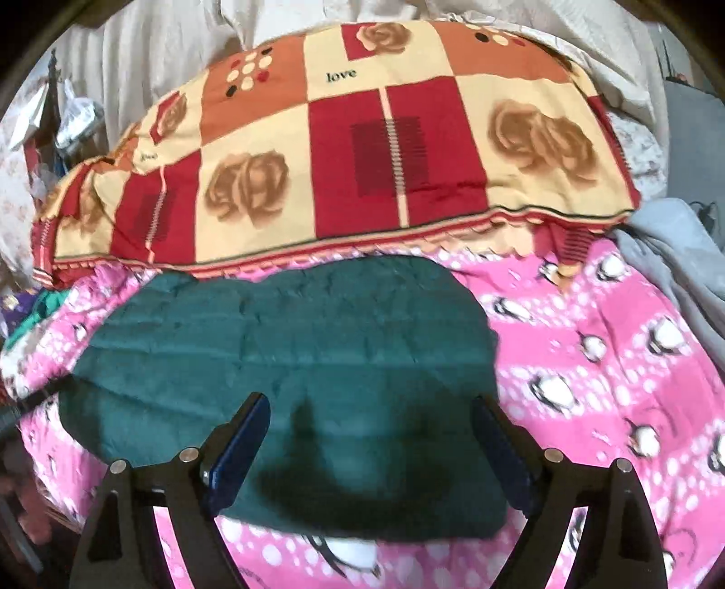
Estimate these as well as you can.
1. Where in the image do you see a pink bedspread, and how far from the camera (in inches)?
(589, 363), 9.5 in
